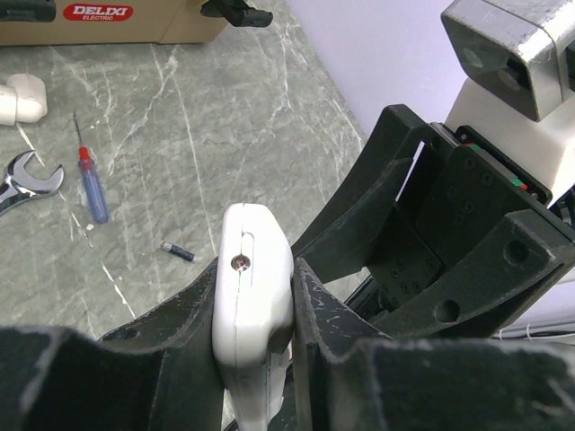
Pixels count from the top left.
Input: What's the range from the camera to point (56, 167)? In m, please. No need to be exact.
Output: 0.39 m.
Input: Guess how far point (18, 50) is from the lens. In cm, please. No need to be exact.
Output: 41 cm.
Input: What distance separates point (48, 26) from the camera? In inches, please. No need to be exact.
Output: 16 in.
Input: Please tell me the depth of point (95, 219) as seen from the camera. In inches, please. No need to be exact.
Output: 16 in.
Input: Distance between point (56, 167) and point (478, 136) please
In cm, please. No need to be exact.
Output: 39 cm.
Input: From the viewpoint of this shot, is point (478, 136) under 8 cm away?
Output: No.
